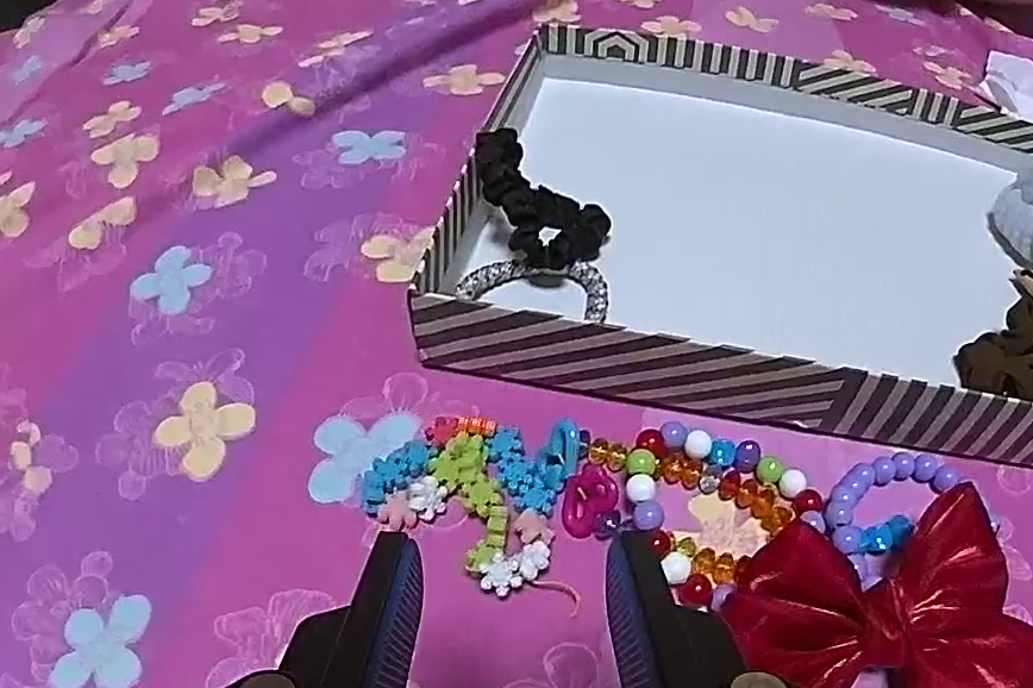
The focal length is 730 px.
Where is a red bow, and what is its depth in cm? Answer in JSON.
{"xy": [936, 620], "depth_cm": 17.6}
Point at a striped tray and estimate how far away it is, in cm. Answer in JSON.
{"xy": [671, 374], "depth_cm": 23.9}
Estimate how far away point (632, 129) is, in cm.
36.9
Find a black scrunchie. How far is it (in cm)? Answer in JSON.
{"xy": [532, 207], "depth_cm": 27.9}
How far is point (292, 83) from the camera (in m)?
0.39
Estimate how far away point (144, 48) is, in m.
0.47
